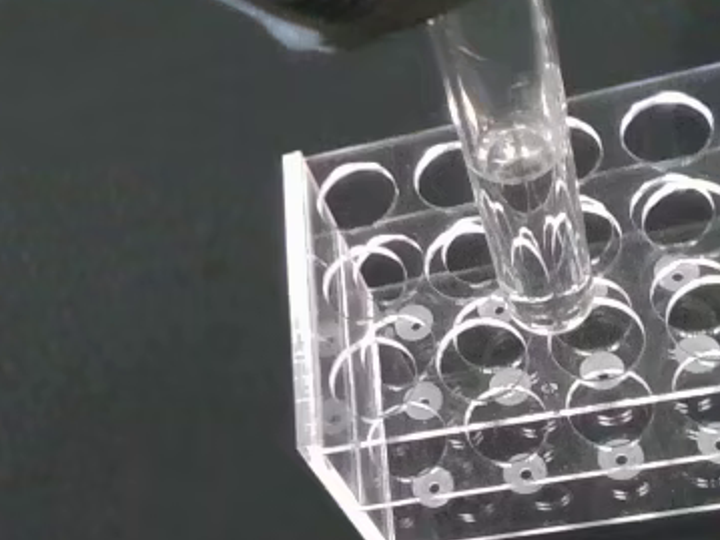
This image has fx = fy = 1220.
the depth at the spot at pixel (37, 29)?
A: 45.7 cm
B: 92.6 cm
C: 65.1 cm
A: 45.7 cm
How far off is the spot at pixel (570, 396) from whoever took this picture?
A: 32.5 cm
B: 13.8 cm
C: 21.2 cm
A: 32.5 cm
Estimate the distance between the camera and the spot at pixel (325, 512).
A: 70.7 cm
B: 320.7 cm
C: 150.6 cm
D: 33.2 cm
D: 33.2 cm
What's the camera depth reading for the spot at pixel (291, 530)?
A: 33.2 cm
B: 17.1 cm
A: 33.2 cm
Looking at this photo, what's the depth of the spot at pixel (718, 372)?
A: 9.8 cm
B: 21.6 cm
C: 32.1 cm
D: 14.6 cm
C: 32.1 cm
